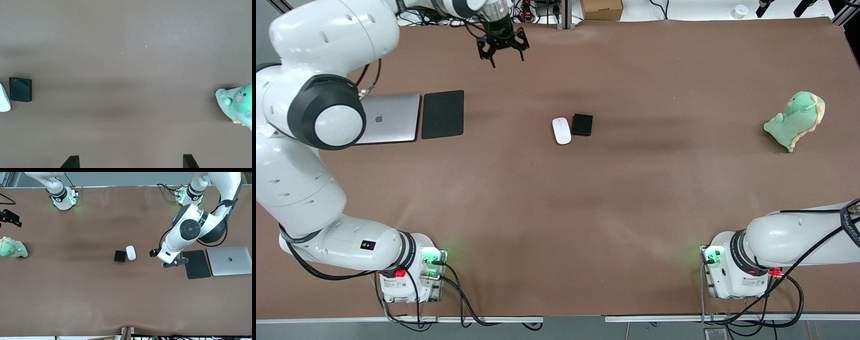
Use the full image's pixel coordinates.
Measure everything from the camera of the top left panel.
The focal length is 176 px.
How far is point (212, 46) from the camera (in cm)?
57.8
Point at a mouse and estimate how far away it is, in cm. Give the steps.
Location: (2, 97)
Endpoints: (4, 87), (4, 111)
Size in pixels = 111 - 87 = 24 px
True size ≈ 9.1 cm
Depth = focal length · true size / size in pixels = 176 · 9.1 / 24 = 66.7 cm
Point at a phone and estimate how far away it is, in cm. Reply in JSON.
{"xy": [20, 89], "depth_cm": 61.6}
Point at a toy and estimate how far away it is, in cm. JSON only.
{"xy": [247, 106], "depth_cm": 45.0}
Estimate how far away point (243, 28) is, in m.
0.561
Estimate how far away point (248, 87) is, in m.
0.461
